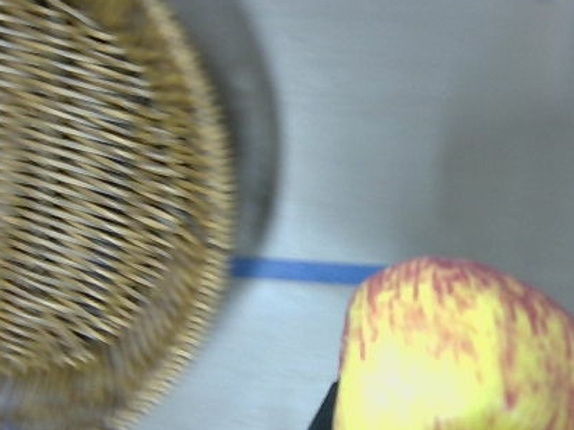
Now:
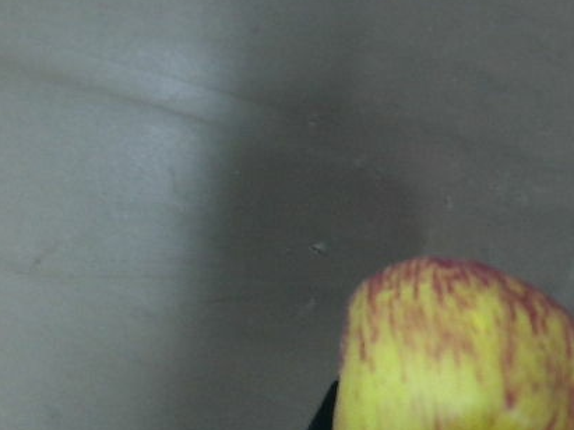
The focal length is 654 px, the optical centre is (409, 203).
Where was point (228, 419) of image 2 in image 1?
out of view
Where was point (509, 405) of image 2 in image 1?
moved
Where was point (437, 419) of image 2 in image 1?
moved
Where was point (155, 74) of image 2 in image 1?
out of view
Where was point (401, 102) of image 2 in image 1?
out of view
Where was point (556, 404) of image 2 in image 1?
moved
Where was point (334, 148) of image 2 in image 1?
out of view
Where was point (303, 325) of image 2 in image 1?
out of view
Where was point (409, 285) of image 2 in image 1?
moved
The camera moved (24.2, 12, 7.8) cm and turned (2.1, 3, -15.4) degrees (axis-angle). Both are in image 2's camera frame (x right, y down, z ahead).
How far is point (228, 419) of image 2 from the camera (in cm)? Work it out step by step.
Match in image 1: out of view, so can't triangulate
Depth ≈ 23.2 cm
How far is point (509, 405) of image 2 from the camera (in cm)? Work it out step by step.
Match in image 1: it moved, so can't triangulate
Depth ≈ 10.9 cm
